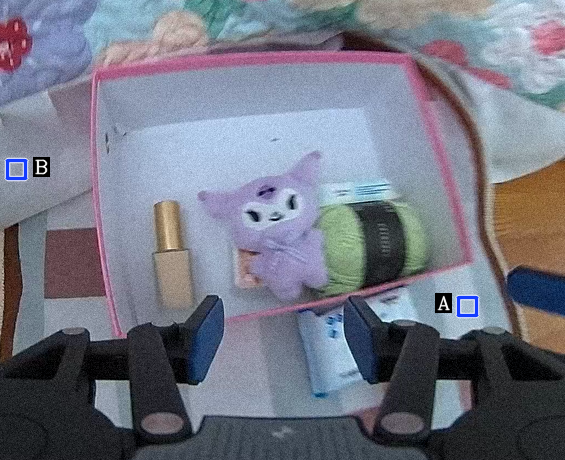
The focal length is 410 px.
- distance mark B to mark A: 48.7 cm.
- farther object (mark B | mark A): Mark A.
